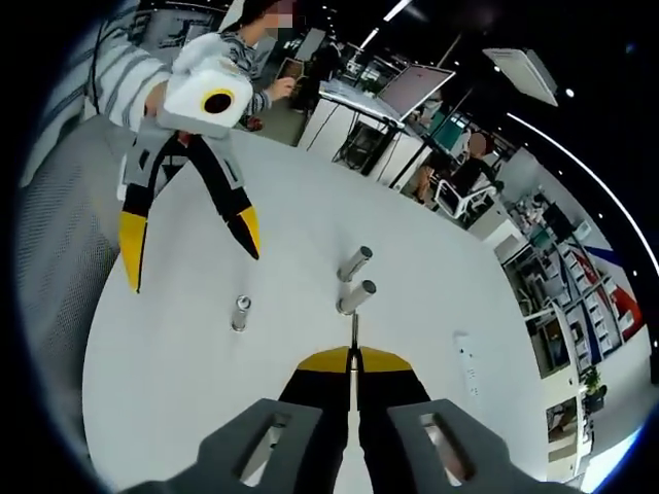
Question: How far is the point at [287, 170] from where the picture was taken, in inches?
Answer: 17.3

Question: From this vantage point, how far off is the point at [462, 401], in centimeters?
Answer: 27.8

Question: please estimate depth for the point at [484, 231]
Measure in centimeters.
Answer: 279.7

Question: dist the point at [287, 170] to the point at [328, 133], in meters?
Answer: 1.695

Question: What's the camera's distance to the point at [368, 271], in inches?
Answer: 14.4

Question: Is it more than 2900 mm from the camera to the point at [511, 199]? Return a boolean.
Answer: true

